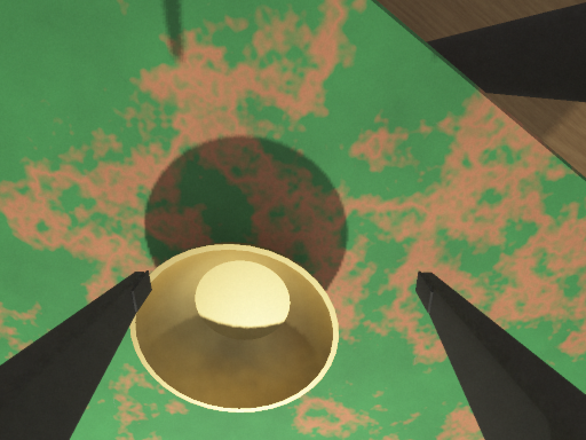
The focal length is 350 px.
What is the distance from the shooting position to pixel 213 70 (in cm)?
17.6

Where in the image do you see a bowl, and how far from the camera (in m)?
[236,328], 0.230 m

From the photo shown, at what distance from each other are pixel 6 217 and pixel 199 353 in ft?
0.455

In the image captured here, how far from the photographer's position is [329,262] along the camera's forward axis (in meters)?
0.217

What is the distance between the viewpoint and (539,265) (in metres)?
0.217

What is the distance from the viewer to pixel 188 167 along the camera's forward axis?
0.194 meters

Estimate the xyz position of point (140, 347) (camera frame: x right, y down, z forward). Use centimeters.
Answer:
(-8.4, 7.0, 19.6)

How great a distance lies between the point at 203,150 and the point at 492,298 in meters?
0.200

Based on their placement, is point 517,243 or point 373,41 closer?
point 373,41

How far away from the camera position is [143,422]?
0.269 metres

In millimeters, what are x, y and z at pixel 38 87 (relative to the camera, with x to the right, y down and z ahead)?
(-128, -67, 179)

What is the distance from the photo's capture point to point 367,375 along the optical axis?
0.251 metres

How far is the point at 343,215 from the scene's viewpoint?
20.5cm

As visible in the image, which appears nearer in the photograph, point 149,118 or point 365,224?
point 149,118

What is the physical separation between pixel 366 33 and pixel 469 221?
4.66 inches

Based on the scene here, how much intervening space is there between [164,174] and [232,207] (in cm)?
4.2

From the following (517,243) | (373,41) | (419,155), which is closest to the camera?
(373,41)

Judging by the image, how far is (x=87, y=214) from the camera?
205 mm
